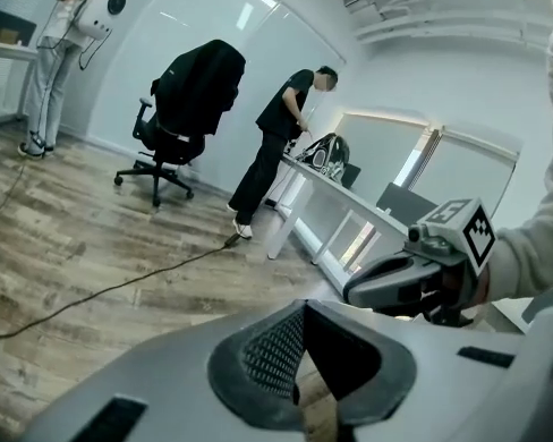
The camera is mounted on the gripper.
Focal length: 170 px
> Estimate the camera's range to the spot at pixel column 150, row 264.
30.0in.
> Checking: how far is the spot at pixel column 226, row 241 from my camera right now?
47.3in.
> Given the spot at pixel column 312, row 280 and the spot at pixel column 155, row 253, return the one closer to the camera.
The spot at pixel column 155, row 253.
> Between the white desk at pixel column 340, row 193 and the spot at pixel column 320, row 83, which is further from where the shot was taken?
The spot at pixel column 320, row 83.
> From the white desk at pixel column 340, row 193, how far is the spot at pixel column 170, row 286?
37.7in.
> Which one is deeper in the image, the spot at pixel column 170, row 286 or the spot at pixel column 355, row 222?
The spot at pixel column 355, row 222.
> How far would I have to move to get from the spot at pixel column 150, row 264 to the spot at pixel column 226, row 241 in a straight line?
20.6in.
